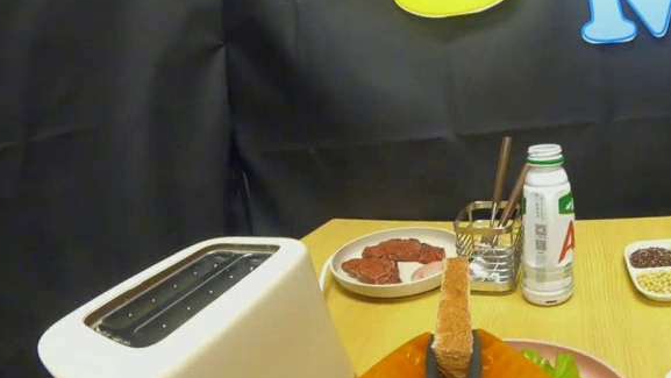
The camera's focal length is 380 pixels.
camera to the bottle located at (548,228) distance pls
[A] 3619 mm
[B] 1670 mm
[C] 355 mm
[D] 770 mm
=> [C]
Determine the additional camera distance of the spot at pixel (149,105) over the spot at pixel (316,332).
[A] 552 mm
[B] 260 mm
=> [A]
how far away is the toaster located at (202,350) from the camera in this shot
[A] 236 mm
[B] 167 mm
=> [B]
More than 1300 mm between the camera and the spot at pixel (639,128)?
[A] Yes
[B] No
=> [B]
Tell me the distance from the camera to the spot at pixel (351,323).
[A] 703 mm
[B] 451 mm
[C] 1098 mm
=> [B]
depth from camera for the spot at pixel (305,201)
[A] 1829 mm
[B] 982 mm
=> [B]
